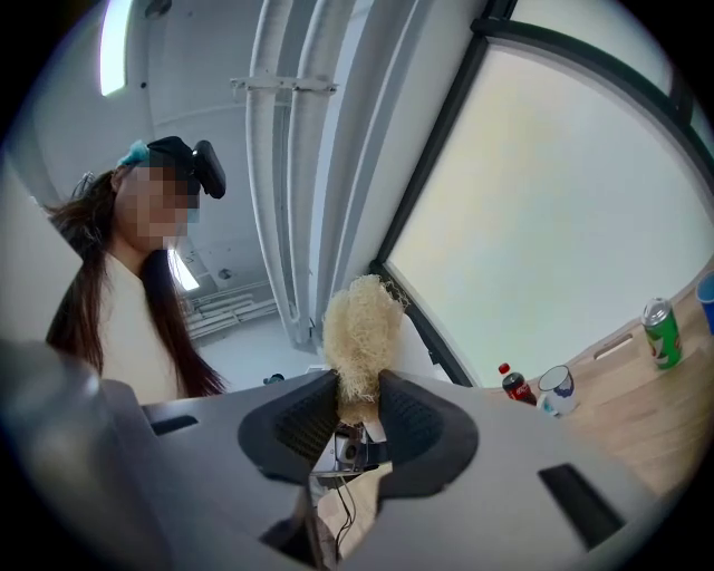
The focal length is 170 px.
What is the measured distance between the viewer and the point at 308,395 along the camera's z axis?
76 millimetres

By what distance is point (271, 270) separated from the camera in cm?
118.4

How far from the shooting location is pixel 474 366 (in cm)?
92.9

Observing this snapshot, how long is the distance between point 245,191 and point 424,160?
1.798m

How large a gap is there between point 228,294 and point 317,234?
7.077 feet

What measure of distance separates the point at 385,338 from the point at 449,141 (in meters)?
1.063

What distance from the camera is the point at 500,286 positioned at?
2.281 ft

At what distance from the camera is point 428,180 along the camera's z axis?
33.07 inches

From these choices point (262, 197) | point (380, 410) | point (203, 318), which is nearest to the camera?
point (380, 410)

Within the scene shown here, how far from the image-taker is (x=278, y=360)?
2314mm

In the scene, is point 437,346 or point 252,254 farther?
point 252,254

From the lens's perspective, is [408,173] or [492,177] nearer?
[492,177]

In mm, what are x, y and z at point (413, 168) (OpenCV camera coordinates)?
(314, -680, 818)

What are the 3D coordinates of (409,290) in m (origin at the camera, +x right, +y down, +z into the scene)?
(0.399, 0.019, 1.264)

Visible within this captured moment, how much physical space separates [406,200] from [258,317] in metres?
2.819

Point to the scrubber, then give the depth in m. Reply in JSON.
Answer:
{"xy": [359, 334], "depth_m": 0.107}

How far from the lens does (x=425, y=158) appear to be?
747 mm

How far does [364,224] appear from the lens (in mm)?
1011
